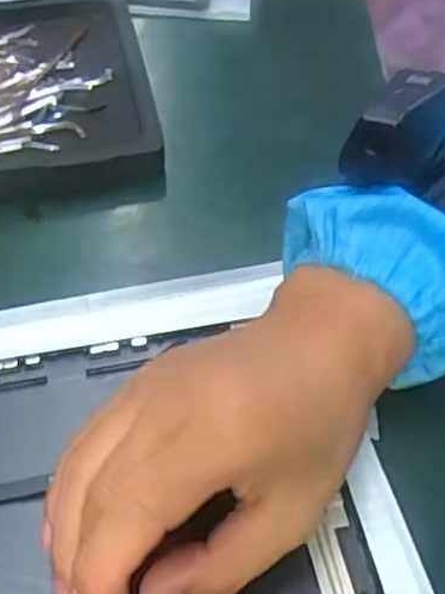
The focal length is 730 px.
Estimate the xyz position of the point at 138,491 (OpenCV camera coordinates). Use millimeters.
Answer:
(-26, 60, 226)

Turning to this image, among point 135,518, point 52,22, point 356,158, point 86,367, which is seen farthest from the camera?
point 52,22

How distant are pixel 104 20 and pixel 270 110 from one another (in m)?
0.129

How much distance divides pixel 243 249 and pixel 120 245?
6.6 cm

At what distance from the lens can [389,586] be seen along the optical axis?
30.7 cm

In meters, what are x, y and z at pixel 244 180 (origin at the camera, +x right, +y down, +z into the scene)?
(0.012, -0.067, 0.422)

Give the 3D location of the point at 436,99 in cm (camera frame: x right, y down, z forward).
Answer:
(9.0, -8.5, 32.1)

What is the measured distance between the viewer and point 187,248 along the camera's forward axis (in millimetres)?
393

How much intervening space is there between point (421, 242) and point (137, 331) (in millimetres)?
138

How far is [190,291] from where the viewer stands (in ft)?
1.235

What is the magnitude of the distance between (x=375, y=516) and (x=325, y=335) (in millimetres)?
87

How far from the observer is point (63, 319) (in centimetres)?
35.7

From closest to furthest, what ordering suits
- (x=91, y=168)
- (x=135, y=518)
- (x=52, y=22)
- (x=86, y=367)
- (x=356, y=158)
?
1. (x=135, y=518)
2. (x=356, y=158)
3. (x=86, y=367)
4. (x=91, y=168)
5. (x=52, y=22)

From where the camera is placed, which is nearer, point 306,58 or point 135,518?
point 135,518

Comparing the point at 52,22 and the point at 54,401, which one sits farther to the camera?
the point at 52,22

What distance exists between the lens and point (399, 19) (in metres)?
0.991

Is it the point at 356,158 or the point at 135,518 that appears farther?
the point at 356,158

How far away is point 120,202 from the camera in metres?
0.407

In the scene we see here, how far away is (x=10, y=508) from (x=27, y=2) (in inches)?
13.40

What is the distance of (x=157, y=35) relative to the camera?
0.493 m

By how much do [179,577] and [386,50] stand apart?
2.993 ft

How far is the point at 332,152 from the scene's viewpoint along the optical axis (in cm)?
42.9

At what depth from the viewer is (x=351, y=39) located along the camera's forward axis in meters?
0.507
